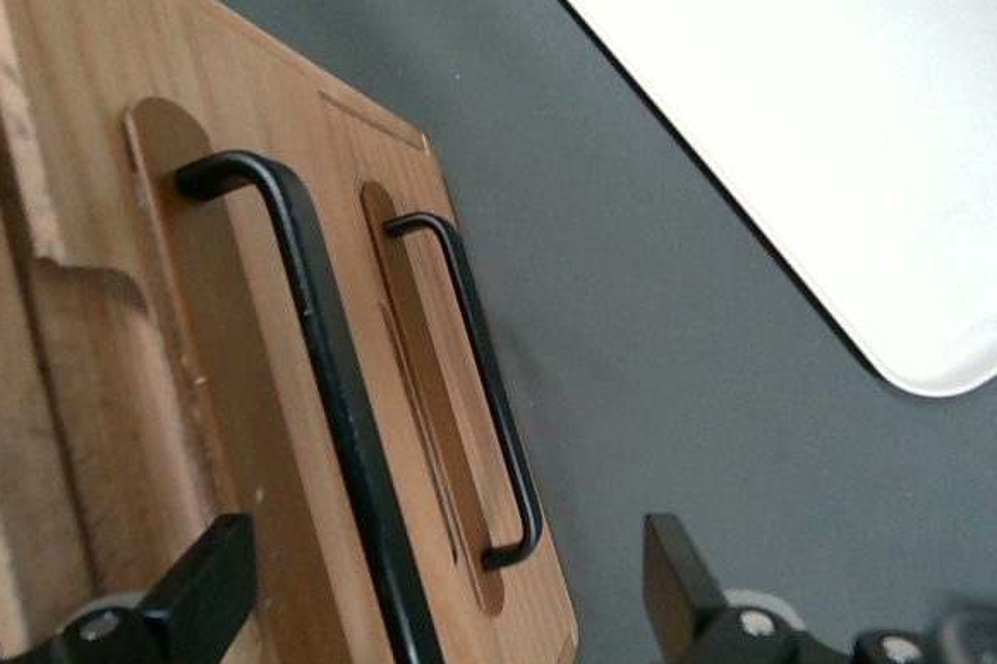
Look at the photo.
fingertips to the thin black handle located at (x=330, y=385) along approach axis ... 1.6 cm
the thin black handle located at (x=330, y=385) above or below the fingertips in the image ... Above
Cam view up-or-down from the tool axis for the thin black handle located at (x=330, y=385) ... Up
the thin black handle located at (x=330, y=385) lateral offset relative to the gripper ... 2.9 cm to the left
